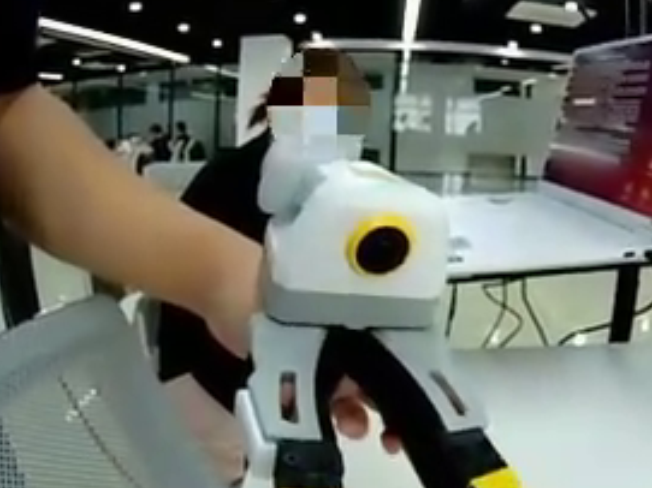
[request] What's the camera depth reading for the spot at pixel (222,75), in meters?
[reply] approximately 5.97 metres
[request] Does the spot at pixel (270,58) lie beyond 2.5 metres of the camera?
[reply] yes
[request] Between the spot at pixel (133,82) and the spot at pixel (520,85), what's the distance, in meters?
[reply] approximately 4.70 metres
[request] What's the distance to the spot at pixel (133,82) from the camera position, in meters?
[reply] approximately 6.03 metres
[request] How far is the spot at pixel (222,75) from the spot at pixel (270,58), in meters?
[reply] approximately 0.63 metres
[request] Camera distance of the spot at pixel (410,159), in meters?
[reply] approximately 5.66 metres
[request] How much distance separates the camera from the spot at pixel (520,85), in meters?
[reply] approximately 5.19 metres
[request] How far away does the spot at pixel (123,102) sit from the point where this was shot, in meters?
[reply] approximately 6.06 metres
